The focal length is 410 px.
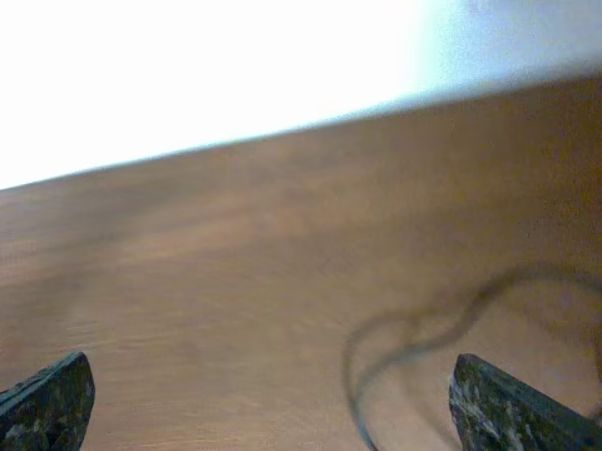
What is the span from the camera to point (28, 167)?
52.9 cm

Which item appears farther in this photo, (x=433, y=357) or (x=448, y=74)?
(x=448, y=74)

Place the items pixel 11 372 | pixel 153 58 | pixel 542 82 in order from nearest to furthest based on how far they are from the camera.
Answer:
1. pixel 153 58
2. pixel 11 372
3. pixel 542 82

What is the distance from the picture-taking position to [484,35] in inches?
17.90

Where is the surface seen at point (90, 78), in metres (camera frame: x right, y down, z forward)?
(-0.222, -0.155, 0.412)

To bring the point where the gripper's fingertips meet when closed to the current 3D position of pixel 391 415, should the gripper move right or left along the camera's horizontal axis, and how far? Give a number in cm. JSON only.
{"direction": "right", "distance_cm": 9.3}

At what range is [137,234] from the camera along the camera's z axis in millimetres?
502

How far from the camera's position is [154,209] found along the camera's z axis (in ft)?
1.686

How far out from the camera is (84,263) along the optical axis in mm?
496

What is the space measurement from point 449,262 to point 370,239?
8.6 centimetres

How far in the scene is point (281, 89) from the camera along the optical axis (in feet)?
1.570

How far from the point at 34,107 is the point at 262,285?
0.326 metres

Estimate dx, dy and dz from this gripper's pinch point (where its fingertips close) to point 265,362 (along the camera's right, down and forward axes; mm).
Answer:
(-31, 109, 330)

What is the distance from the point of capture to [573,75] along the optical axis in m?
0.515

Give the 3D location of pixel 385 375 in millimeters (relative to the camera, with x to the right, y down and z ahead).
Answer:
(83, 148, 407)

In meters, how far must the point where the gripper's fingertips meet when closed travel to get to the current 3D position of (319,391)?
0.341

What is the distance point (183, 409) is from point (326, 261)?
21.8 cm

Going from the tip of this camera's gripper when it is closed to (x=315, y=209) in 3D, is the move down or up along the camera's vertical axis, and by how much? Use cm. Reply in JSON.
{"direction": "up", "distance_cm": 5.3}

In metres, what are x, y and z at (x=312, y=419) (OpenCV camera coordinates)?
(0.011, 0.189, 0.398)

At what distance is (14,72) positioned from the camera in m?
0.390

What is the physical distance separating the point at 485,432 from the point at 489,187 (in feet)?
1.421

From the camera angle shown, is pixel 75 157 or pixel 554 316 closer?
pixel 554 316

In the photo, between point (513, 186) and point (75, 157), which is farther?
point (75, 157)

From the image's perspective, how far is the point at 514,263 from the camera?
43.6cm

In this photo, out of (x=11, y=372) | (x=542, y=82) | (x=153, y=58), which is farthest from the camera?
(x=542, y=82)

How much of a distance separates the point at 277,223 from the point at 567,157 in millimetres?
335

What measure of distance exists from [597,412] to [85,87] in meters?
0.588
